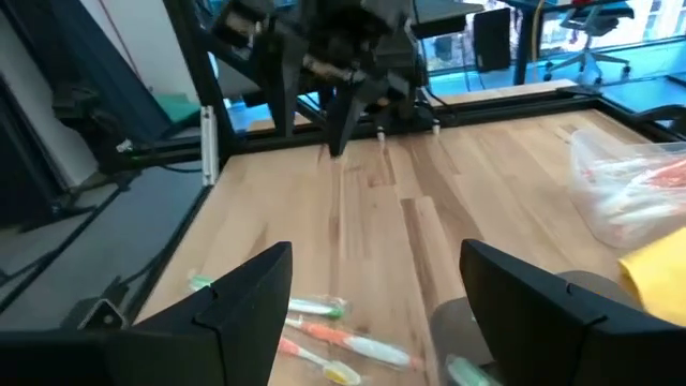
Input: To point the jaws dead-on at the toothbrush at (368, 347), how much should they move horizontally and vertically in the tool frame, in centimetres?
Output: Right by 0.6 centimetres and down by 18.5 centimetres.
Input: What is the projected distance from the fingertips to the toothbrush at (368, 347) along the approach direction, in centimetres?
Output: 14.8 centimetres.
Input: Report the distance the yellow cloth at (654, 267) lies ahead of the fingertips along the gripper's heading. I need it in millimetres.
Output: 169 millimetres.
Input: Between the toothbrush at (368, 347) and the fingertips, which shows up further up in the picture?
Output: The fingertips.
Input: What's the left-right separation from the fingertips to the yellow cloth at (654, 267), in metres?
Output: Right by 0.262 metres.
